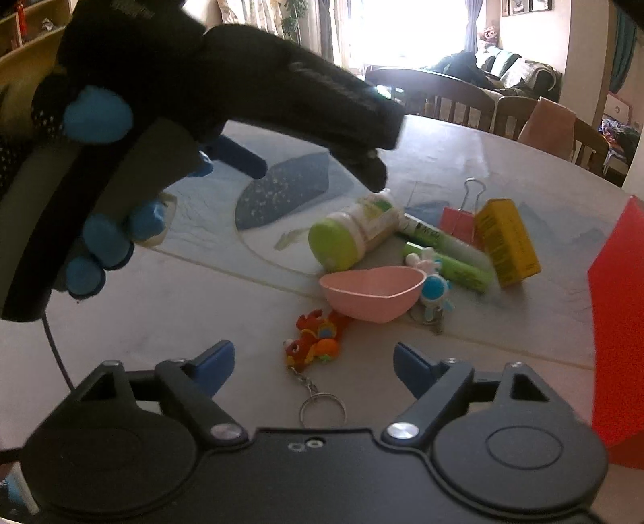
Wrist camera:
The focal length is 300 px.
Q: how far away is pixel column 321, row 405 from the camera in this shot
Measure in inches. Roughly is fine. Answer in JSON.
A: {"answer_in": 7}
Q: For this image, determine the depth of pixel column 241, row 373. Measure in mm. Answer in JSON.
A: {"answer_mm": 195}
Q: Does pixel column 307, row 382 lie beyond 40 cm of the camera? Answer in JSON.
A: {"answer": false}
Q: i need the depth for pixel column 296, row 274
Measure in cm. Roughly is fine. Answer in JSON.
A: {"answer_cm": 25}
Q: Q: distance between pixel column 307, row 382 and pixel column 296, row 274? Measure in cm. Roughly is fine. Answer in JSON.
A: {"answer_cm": 10}
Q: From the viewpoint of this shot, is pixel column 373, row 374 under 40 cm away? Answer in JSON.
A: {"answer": true}
